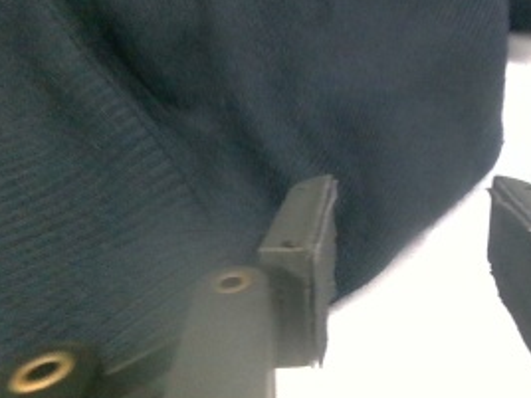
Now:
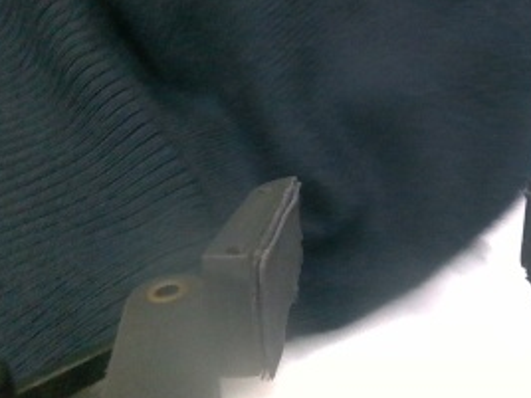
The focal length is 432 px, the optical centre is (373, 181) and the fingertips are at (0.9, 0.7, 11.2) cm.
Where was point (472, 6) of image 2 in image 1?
[433, 12]
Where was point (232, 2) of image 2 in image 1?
[218, 18]
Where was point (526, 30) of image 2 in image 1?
[482, 31]
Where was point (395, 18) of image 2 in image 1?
[366, 24]
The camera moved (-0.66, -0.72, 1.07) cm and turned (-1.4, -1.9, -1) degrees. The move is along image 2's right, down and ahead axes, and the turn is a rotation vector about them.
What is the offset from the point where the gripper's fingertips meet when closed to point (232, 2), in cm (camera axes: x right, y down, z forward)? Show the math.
Match in image 1: (218, 18)
Lens distortion: small
Without the rotation = (218, 18) rotated by (1.4, 1.9, 1) degrees = (236, 5)
Shift in x = 236 − 232 = 4 px, too small to triangulate
Depth ≈ 14.7 cm
Right of the camera = (x − centre x) × depth ÷ focal length = (232 − 373) × 14.7 ÷ 432 = -4.8 cm
Down from the camera = (y − centre y) × depth ÷ focal length = (2 − 181) × 14.7 ÷ 432 = -6.1 cm
Offset = (right, down, depth) − fingertips = (-4.8, -6.1, 14.7) − (0.9, 0.7, 11.2) = (-5.7, -6.8, 3.5) cm
If I closed now, would that point be between the fingertips? no
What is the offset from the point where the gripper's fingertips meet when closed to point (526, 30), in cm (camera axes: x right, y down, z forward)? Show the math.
Match in image 1: (482, 31)
Lens distortion: small
Without the rotation = (482, 31) rotated by (1.4, 1.9, 1) degrees = (501, 20)
Shift in x = 501 − 526 = -25 px
Pixels from centre = 501 − 373 = 128 px
Depth = (focal length × move right − pixels from centre × move ahead) ÷ shift = (432 × (-0.66) − 128 × 1.07) ÷ (-25) = (-285.12 − 136.96) ÷ (-25) = -422.08 ÷ (-25) = 16.9 cm
Right of the camera = (x − centre x) × depth ÷ focal length = (526 − 373) × 16.9 ÷ 432 = 6.0 cm
Down from the camera = (y − centre y) × depth ÷ focal length = (30 − 181) × 16.9 ÷ 432 = -5.9 cm
Offset = (right, down, depth) − fingertips = (6.0, -5.9, 16.9) − (0.9, 0.7, 11.2) = (5.1, -6.6, 5.7) cm
If I closed now, would that point be between the fingertips? no
